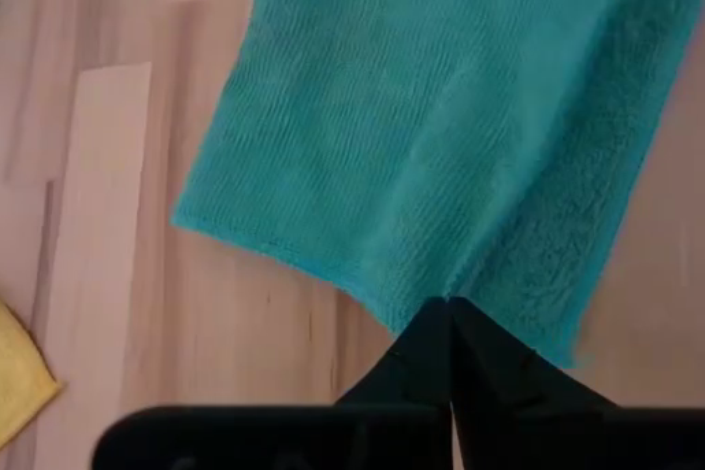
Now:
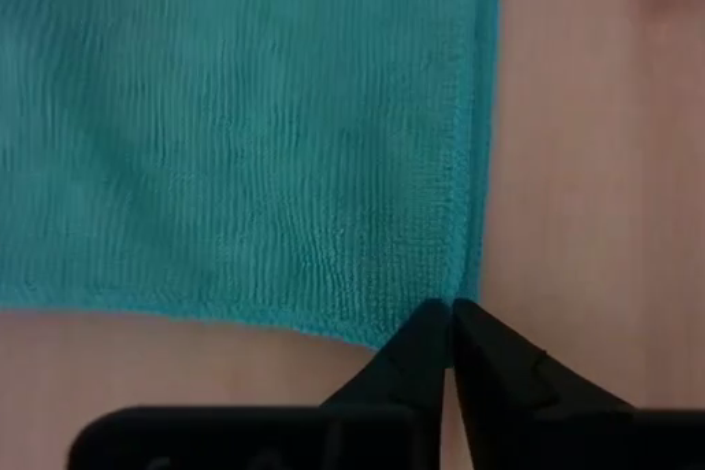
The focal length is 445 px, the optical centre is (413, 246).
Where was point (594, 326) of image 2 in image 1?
out of view
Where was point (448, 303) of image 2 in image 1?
on the gripper
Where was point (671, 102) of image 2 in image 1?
out of view
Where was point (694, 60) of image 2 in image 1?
out of view
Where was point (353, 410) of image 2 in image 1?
on the gripper
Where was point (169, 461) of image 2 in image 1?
on the gripper
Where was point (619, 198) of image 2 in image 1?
out of view
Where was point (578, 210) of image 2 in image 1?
out of view
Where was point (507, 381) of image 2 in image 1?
on the gripper
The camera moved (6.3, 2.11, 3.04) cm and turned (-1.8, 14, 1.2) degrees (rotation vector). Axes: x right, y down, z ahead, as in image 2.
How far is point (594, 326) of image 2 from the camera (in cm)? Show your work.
Same point in image 1: out of view, so can't triangulate
Depth: about 11.3 cm
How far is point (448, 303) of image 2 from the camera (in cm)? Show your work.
Same point in image 1: it moves with the camera, so can't triangulate
Depth: about 11.1 cm
